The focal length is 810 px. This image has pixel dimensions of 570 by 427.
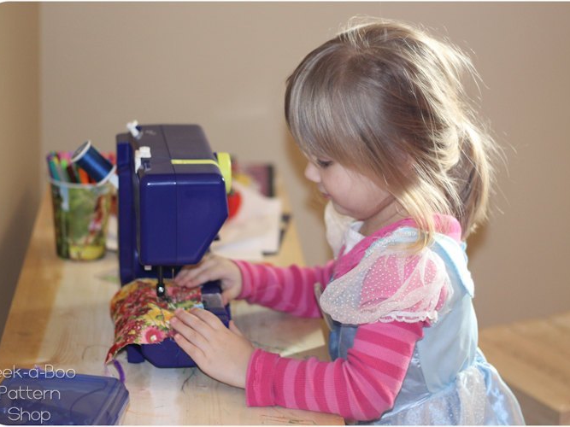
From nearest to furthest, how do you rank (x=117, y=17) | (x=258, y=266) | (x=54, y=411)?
(x=54, y=411) < (x=258, y=266) < (x=117, y=17)

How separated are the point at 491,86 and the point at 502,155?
0.20 m

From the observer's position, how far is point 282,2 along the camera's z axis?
81.8 inches

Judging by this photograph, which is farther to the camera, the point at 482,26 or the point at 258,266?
the point at 482,26

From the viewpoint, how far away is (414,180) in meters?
1.10

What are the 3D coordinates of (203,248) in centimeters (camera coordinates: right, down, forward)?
(-11, 5, 107)

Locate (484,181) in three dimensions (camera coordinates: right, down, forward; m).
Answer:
(0.30, -0.05, 1.23)

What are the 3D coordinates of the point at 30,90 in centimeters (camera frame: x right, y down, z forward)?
(-58, -28, 186)

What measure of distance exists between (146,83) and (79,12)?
23cm

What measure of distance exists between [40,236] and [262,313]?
1.80 ft

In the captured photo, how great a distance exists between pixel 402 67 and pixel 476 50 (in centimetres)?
118

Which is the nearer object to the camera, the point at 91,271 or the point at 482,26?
the point at 91,271

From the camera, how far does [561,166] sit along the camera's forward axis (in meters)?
2.32

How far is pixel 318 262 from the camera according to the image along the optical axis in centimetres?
229

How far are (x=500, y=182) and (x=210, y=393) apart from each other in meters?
1.43

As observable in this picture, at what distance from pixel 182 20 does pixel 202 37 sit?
64 millimetres

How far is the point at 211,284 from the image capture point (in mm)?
1291

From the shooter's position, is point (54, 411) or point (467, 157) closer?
point (54, 411)

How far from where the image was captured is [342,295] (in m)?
1.10

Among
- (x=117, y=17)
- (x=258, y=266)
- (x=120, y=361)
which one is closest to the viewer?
(x=120, y=361)

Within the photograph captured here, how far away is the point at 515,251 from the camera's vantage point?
2.38 metres

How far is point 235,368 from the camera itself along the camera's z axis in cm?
106

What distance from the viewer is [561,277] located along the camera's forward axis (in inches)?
96.1
